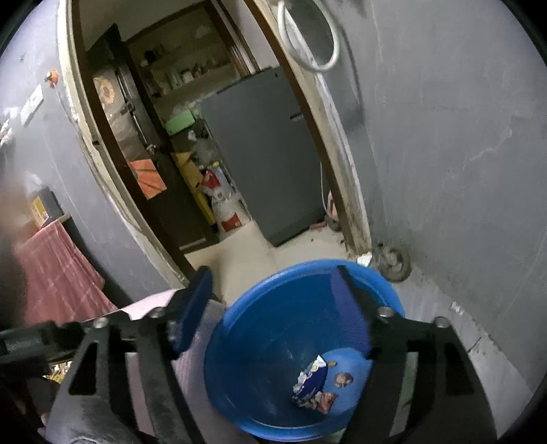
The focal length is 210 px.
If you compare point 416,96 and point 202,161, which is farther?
point 202,161

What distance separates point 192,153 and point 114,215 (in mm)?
1019

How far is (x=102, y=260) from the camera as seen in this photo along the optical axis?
0.589m

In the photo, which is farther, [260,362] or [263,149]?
[263,149]

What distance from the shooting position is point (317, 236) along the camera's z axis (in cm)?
109.7

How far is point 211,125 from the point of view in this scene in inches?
33.23

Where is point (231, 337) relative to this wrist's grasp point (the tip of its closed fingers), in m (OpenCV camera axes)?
(-0.063, 0.158, 0.167)

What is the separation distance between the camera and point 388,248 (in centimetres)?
74.5

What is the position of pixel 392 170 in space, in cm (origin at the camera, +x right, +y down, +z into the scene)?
(39.2, -15.0, 57.7)

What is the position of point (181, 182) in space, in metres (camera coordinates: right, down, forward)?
(-0.608, -0.241, 1.347)

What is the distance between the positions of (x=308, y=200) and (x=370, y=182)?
434 mm

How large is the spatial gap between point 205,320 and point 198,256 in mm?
1283

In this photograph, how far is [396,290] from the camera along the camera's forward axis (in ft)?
2.027

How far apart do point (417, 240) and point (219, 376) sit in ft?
2.265

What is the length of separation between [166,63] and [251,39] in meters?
0.846

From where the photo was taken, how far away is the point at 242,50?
52.64 inches

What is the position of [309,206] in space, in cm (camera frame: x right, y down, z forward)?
(21.3, -5.9, 110.3)

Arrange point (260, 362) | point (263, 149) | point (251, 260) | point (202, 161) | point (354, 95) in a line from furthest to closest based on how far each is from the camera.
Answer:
point (202, 161)
point (251, 260)
point (263, 149)
point (354, 95)
point (260, 362)

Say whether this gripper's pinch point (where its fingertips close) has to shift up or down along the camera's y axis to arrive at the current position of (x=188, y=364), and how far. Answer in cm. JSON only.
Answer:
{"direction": "down", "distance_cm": 13.1}

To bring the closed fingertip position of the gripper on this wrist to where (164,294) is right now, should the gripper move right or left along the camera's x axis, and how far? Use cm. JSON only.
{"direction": "left", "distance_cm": 16.2}

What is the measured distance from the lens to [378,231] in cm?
78.0

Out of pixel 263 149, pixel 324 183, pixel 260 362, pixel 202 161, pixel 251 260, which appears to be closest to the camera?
pixel 260 362

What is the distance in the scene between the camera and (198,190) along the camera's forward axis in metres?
1.498

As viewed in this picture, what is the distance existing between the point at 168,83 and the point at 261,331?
197.0 cm

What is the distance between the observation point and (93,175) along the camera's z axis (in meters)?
0.493

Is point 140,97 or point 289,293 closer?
point 289,293

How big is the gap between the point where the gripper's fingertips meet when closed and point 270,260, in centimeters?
98.2
